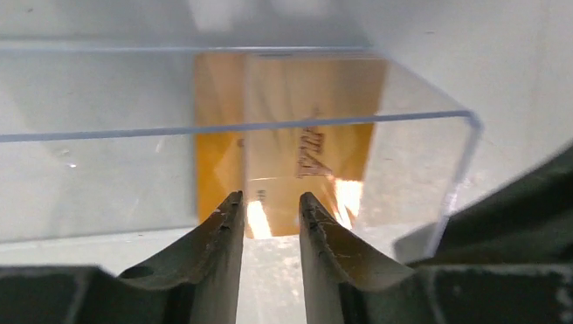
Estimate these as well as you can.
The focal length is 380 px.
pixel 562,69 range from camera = 178mm
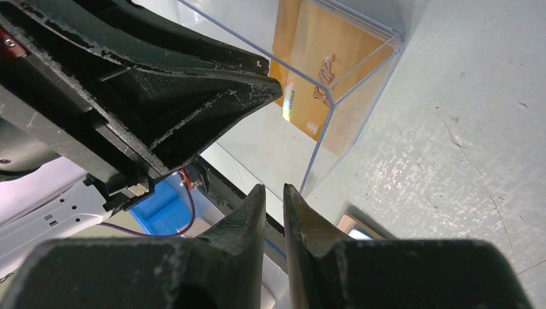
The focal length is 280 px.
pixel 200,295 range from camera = 34mm
